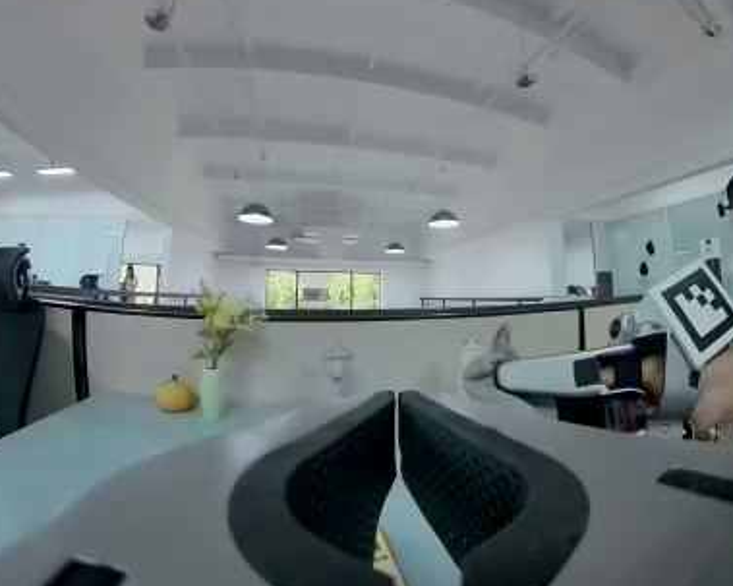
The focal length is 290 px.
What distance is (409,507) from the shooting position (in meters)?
0.39

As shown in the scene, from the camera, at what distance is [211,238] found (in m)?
5.67

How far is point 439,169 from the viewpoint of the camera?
4958 mm

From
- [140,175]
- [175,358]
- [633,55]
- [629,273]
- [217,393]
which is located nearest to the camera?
[217,393]

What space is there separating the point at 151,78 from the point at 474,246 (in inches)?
225.24

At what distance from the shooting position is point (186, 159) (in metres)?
4.02

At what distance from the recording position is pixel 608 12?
139.9 centimetres

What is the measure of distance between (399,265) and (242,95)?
4449 millimetres

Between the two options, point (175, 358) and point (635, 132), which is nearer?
point (175, 358)

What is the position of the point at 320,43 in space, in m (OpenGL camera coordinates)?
(-0.561, 2.659, -2.463)

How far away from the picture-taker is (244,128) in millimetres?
3839

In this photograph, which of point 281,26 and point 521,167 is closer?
point 281,26

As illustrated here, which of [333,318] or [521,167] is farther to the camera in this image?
[521,167]

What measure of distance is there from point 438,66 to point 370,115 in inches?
48.82

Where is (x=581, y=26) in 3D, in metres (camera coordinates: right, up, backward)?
(2.064, 2.534, -1.666)

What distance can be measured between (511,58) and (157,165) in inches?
183.53

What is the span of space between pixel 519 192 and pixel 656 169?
235.5 centimetres

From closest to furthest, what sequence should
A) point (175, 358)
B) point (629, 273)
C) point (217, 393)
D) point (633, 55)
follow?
point (217, 393) → point (175, 358) → point (633, 55) → point (629, 273)

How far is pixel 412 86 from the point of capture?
2.95 meters

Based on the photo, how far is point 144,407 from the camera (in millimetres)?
660

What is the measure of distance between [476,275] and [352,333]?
15.992 feet

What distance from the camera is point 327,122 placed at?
3.94 metres

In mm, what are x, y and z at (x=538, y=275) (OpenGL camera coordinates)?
(2697, 218, -4138)
